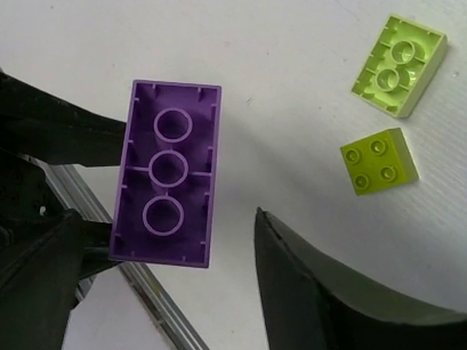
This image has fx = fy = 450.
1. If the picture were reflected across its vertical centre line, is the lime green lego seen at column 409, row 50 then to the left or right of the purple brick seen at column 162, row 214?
left
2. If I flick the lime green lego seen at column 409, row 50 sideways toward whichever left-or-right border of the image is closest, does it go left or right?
right
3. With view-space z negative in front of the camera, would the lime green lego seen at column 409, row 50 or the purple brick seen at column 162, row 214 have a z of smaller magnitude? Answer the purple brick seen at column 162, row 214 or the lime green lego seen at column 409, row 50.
the purple brick
